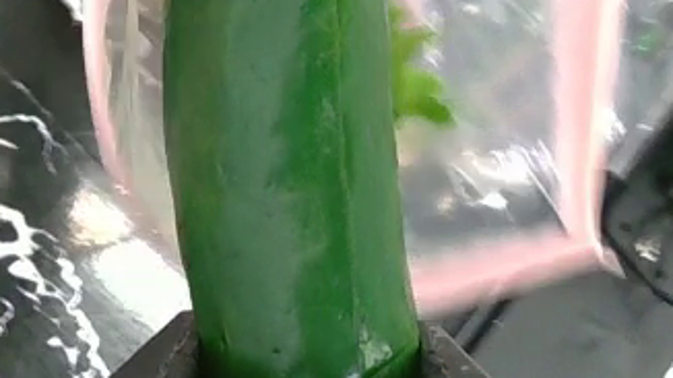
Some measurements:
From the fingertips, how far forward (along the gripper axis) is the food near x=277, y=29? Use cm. 1 cm
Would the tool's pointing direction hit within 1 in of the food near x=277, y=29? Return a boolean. false
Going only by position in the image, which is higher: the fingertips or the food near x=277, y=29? the food near x=277, y=29
